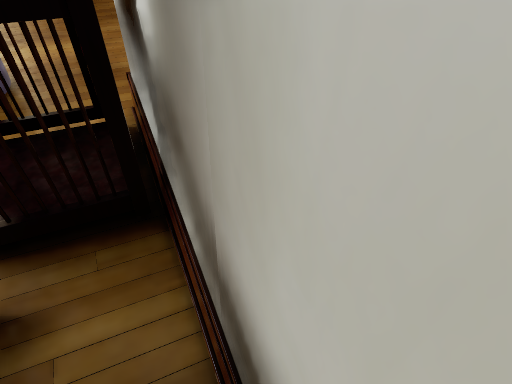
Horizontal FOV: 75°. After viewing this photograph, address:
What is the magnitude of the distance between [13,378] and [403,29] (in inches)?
33.11

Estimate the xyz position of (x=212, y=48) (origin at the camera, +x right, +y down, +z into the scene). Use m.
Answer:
(-0.028, -0.091, 0.211)

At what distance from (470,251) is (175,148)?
497 mm

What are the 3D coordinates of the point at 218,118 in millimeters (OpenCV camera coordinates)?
(-27, -53, 241)

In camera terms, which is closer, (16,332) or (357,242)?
(357,242)

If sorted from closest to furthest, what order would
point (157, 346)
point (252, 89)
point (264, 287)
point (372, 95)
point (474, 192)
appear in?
1. point (474, 192)
2. point (372, 95)
3. point (252, 89)
4. point (264, 287)
5. point (157, 346)

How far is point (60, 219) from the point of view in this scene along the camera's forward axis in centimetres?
82.8

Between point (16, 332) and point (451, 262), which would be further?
point (16, 332)

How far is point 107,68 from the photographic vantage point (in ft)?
2.05

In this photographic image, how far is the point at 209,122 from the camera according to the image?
10.64 inches

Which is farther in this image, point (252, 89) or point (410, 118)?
point (252, 89)

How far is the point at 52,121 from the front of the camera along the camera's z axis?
42.08 inches

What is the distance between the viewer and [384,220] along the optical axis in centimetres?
9.8

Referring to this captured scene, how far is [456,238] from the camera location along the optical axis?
7.6 centimetres

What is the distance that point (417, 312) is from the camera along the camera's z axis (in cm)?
9.5

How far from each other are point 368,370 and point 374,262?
2.07 inches

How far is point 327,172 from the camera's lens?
12.1cm

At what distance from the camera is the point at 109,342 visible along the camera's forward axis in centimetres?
68.5

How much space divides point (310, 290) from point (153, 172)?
922mm

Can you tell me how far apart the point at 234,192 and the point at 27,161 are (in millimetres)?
982

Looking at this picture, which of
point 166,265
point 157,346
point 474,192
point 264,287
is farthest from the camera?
point 166,265

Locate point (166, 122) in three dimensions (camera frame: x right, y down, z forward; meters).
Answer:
(-0.149, -0.115, 0.553)
